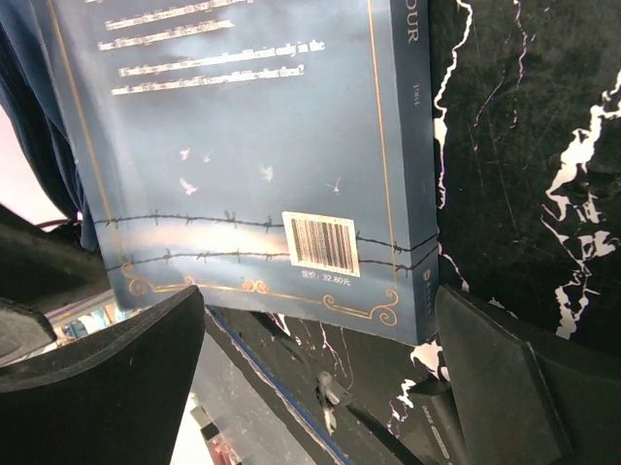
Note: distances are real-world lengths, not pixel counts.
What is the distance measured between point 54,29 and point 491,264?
0.634ft

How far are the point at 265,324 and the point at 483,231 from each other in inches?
9.58

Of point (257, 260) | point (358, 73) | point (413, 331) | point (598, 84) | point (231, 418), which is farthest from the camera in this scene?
point (231, 418)

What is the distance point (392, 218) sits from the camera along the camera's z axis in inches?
5.27

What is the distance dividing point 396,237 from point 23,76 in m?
0.255

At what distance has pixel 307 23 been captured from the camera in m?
0.124

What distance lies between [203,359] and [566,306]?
1.901ft

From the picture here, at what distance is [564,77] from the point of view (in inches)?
3.63

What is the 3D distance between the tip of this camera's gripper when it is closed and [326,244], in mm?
17

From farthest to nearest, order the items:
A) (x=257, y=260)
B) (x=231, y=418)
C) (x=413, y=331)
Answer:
1. (x=231, y=418)
2. (x=257, y=260)
3. (x=413, y=331)

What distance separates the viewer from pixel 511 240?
0.120 metres

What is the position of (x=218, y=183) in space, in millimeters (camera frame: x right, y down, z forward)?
(-36, -19, 169)

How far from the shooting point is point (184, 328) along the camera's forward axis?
124 millimetres

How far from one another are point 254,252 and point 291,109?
0.200 feet

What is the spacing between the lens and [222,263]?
18.2 cm

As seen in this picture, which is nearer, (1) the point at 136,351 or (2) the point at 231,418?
(1) the point at 136,351

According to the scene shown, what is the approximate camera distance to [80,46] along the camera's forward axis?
0.575 feet

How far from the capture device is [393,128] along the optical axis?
0.122m

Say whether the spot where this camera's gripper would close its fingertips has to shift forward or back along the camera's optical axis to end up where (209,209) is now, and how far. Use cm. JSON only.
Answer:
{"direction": "forward", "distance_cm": 2.6}

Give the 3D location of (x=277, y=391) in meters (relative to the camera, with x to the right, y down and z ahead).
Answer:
(-0.028, 0.140, 0.369)

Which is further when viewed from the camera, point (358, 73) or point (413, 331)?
point (413, 331)

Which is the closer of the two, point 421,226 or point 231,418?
point 421,226

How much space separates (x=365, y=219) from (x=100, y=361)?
8.8cm

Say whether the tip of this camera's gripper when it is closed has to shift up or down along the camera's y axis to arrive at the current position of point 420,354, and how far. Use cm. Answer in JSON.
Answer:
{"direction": "down", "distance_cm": 3.3}

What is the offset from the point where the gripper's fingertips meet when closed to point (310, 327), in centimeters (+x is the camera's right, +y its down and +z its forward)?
(0.2, 4.0, 11.2)

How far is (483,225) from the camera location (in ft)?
0.412

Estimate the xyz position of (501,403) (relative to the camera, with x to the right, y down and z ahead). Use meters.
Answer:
(0.043, 0.038, 0.091)
